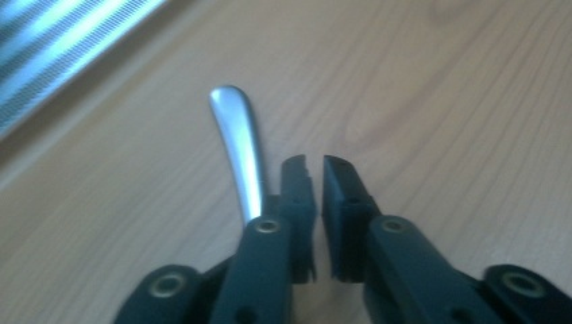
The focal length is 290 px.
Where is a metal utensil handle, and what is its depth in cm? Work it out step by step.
Location: (238, 145)
Endpoints: (228, 157), (257, 148)
Apparent span = sqrt((257 - 228)^2 + (157 - 148)^2) = 30 px
Real span ≈ 1.4 cm
Distance from the camera = focal length * real span / apparent span = 290 * 1.4 / 30 = 13.5 cm
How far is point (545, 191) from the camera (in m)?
0.131
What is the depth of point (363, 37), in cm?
16.0
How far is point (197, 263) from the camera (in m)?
0.119
